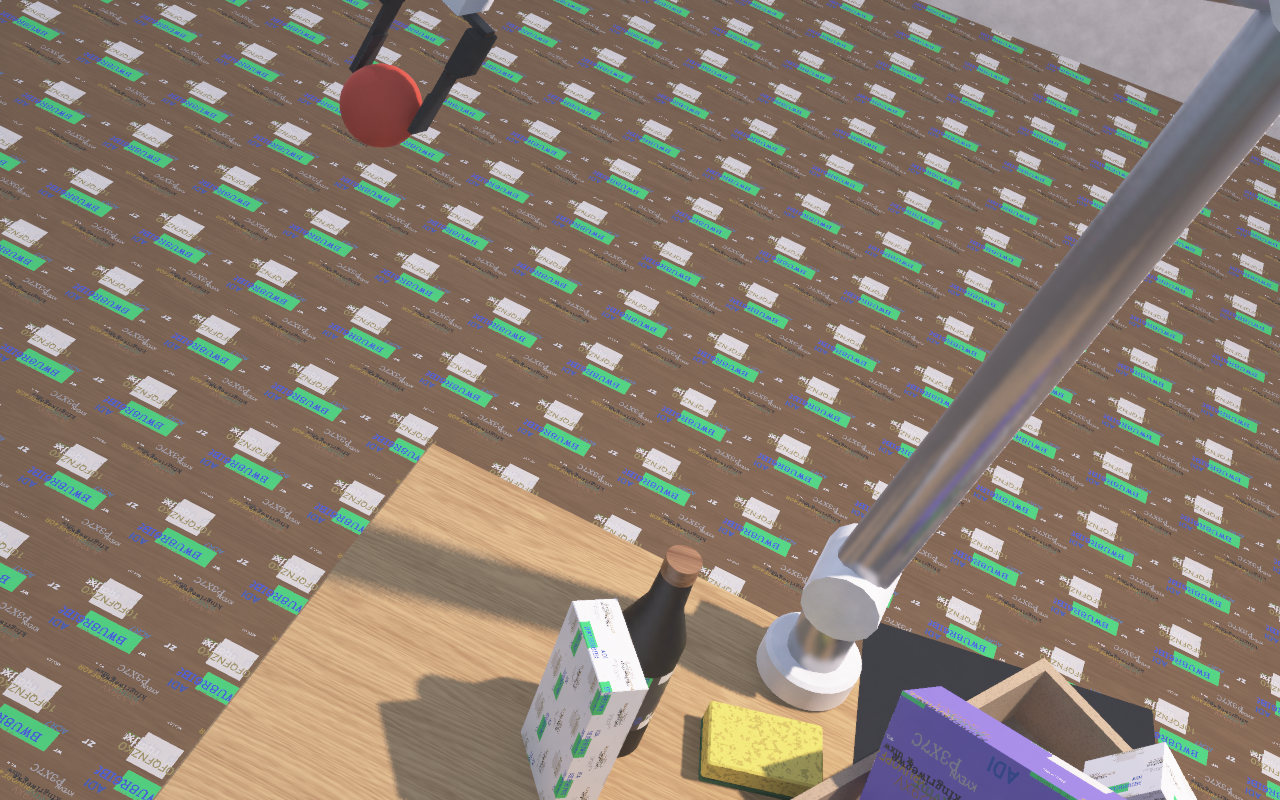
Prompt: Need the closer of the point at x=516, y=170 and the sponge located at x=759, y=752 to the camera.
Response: the sponge located at x=759, y=752

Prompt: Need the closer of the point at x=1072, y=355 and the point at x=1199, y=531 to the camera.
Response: the point at x=1072, y=355

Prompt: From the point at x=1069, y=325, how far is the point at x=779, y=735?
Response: around 0.47 m

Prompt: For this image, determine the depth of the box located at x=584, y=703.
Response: around 1.32 m

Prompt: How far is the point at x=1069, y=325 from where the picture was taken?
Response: around 1.26 m

